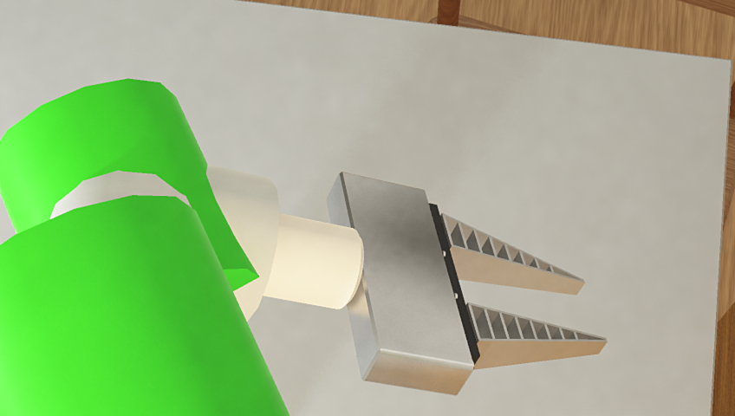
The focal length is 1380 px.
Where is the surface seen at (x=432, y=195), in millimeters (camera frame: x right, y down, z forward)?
(57, -11, 1208)

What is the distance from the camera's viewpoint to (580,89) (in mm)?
1241

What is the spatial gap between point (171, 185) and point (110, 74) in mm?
608

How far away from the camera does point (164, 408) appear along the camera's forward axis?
47.4 cm

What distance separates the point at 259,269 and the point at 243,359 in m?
0.193

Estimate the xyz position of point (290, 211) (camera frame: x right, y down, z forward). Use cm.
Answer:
(-6.7, 0.3, 120.5)

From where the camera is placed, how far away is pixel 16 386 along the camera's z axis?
0.487 metres

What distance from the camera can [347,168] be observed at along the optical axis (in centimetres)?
121.8

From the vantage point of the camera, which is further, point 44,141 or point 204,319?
point 44,141

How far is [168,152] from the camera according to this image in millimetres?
683

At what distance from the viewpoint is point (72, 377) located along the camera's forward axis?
478mm

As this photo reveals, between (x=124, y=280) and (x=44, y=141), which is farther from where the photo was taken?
(x=44, y=141)

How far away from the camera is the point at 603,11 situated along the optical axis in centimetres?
231.7

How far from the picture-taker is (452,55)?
1.255 m

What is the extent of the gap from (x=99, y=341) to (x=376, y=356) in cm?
23.9

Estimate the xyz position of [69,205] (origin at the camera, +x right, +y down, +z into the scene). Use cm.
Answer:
(-13.9, -0.1, 64.3)

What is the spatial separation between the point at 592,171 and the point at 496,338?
48.6 centimetres

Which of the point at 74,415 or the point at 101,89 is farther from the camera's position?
the point at 101,89

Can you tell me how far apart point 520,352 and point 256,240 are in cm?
16.6

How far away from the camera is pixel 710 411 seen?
113.8 cm

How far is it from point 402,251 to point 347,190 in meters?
0.052
